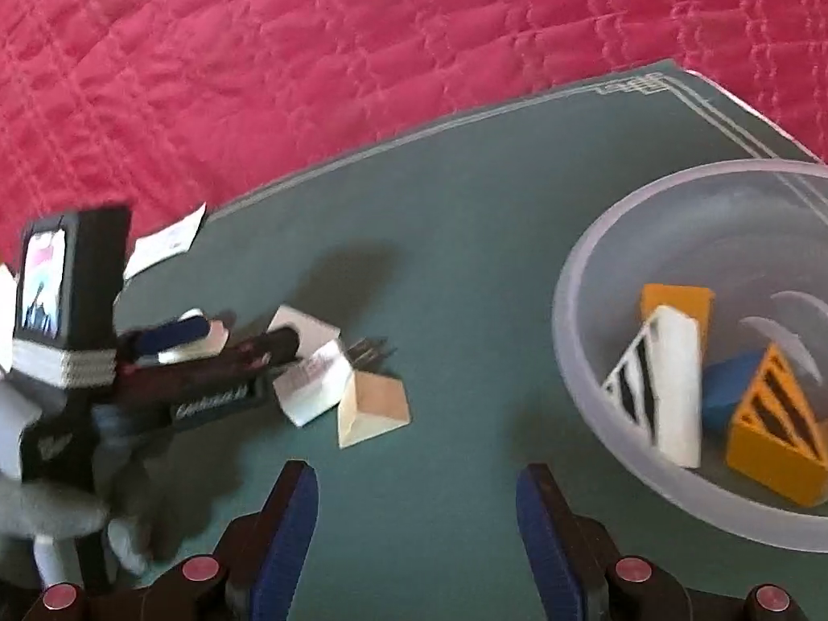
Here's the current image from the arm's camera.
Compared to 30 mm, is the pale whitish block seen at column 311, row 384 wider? Yes.
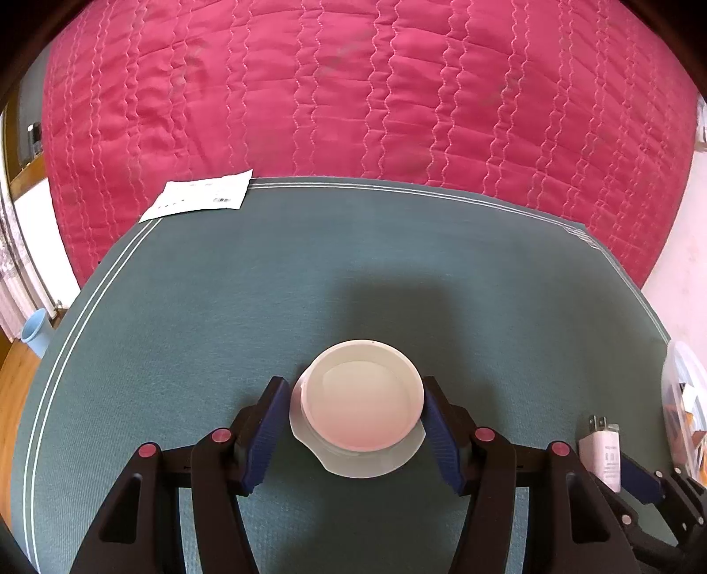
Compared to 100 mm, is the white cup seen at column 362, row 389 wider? No.
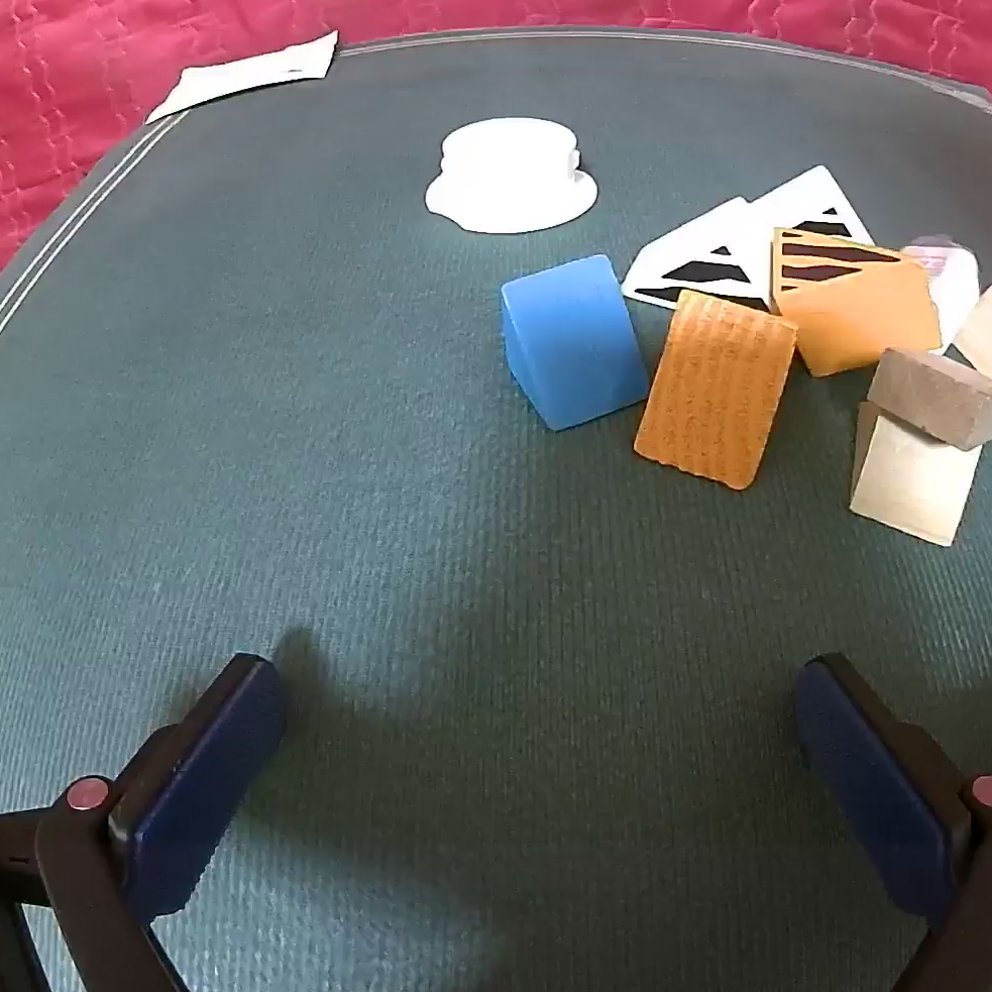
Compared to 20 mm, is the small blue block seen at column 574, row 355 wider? Yes.
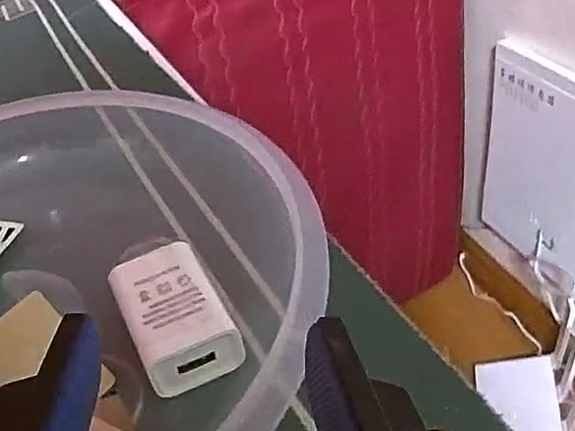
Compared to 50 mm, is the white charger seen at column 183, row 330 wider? No.
